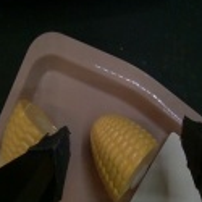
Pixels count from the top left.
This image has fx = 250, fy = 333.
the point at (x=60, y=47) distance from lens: 172 millimetres.
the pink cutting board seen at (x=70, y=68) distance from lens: 173 millimetres.
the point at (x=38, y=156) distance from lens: 108 millimetres.
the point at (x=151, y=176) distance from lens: 166 millimetres.
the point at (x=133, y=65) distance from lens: 181 millimetres.
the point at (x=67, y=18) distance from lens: 185 millimetres.
